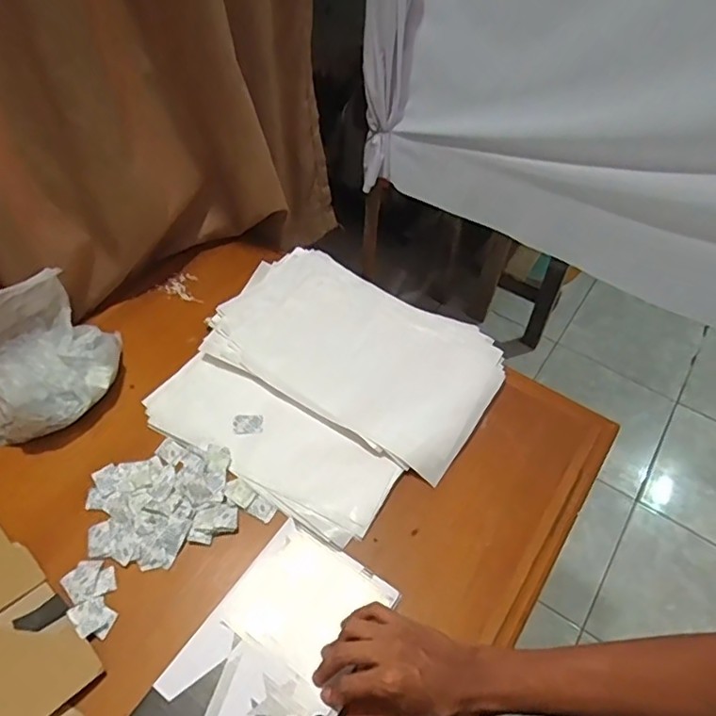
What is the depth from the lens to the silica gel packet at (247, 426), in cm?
81.2
